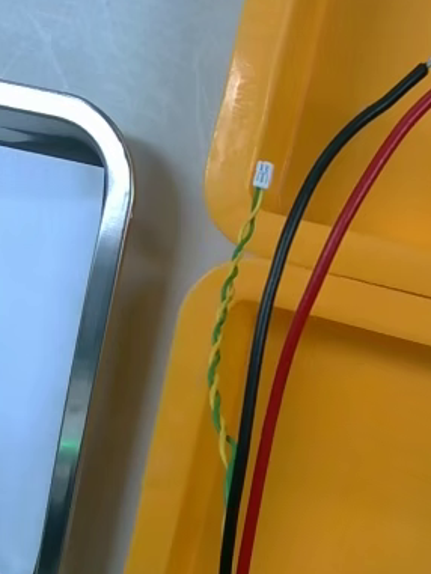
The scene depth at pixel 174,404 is 21 centimeters.
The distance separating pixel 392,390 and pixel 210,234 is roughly 11 centimeters.
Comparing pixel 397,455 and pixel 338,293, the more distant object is pixel 397,455.
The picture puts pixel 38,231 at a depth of 29 centimeters.
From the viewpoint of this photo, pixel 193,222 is 28 centimeters away.
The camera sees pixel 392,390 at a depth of 26 centimeters.
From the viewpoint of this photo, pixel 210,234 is 28 centimeters away.
